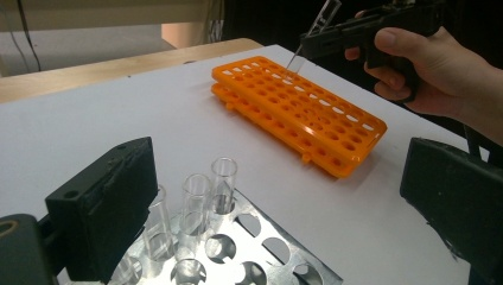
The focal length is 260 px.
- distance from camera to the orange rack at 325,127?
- 322 mm
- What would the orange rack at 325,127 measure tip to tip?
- 239 mm
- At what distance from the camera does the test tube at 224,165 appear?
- 152 mm
